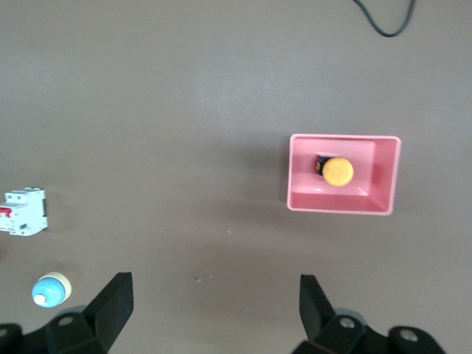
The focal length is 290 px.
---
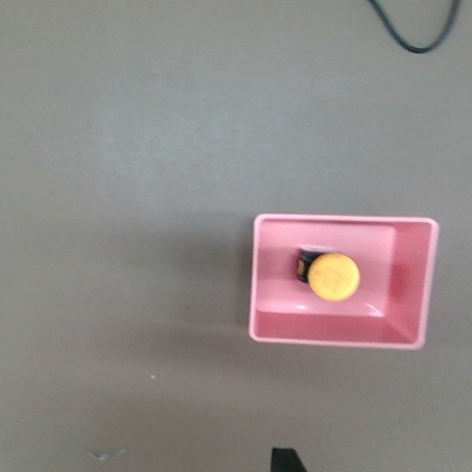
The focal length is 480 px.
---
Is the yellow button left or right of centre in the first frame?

right

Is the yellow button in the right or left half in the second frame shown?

right

